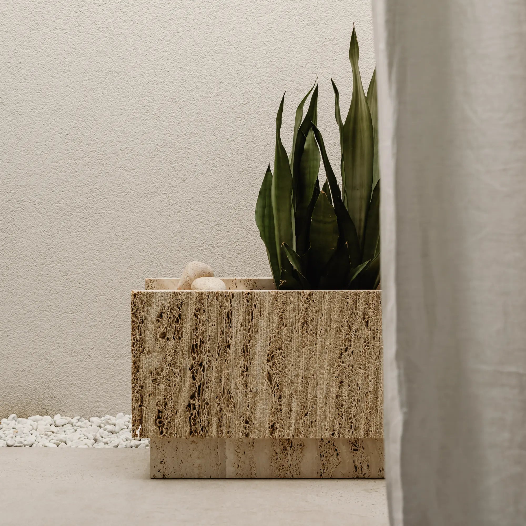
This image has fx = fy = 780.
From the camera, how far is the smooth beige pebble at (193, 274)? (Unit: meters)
2.00 m.

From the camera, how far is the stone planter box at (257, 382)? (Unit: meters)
1.71 m.

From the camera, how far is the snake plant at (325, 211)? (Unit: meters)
1.74 m.

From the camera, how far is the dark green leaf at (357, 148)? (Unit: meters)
1.83 m.

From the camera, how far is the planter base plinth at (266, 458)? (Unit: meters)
1.75 m.

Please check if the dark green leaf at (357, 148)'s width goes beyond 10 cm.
No.

